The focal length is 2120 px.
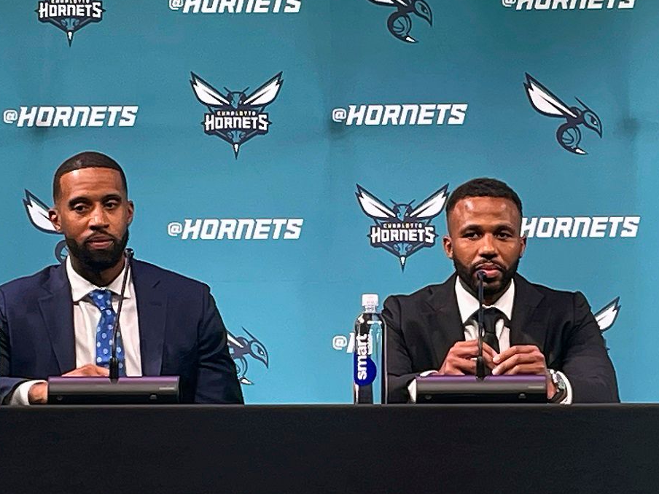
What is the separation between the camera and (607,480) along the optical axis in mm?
3556

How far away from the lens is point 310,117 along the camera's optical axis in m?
8.34

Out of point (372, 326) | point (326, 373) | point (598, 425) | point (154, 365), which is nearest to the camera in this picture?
point (598, 425)

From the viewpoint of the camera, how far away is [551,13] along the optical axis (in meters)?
8.40

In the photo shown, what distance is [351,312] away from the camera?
8221 millimetres

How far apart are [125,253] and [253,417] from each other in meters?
2.32

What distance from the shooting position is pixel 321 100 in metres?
8.34

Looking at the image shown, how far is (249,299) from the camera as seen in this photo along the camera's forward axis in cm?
832

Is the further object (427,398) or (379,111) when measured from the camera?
(379,111)

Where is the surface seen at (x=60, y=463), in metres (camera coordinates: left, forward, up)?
(0.46, 3.59, -0.37)

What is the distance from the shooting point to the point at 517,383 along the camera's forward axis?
3.91 meters

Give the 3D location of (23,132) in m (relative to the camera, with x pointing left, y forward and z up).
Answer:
(1.21, 8.37, 0.45)

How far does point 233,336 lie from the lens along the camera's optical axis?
833 cm

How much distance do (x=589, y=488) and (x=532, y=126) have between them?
16.0ft

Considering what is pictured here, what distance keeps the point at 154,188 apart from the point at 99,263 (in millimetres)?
2497

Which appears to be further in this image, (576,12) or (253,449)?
(576,12)

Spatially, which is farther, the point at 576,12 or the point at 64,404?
the point at 576,12

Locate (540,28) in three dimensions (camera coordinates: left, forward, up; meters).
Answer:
(-0.83, 8.41, 0.86)

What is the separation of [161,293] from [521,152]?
2707mm

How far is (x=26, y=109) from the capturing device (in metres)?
8.37

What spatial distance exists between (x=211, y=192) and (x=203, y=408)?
479cm

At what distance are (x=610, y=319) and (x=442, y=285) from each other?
2.15 metres

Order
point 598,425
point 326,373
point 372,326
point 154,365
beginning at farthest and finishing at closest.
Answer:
point 326,373 > point 154,365 > point 372,326 > point 598,425
